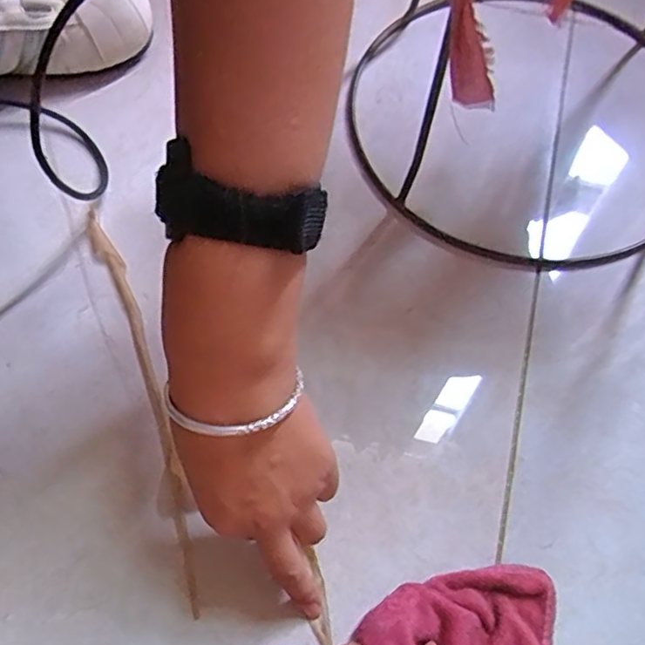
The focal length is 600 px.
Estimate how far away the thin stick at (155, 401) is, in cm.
38.3
